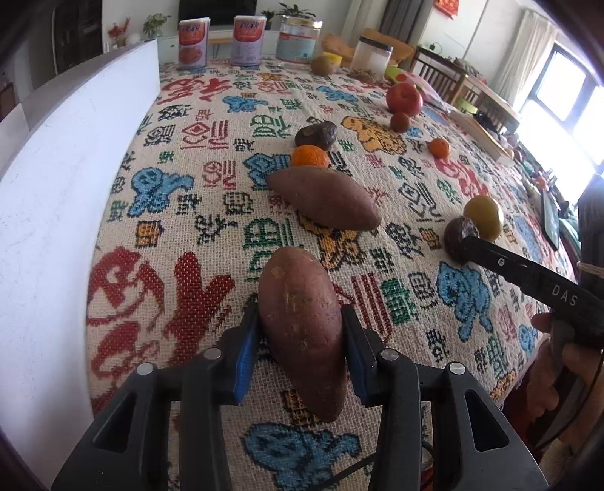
Compared with the tangerine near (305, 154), the sweet potato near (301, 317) is, in distance from the camera, closer.
The way the dark brown wrinkled fruit near (319, 135) must go, vertically in the frame, to land at the sweet potato is down.
versus the dark brown wrinkled fruit near (319, 135), the sweet potato in camera depth: closer
In this shot, the vertical image direction of the sweet potato with respect to the tangerine is down.
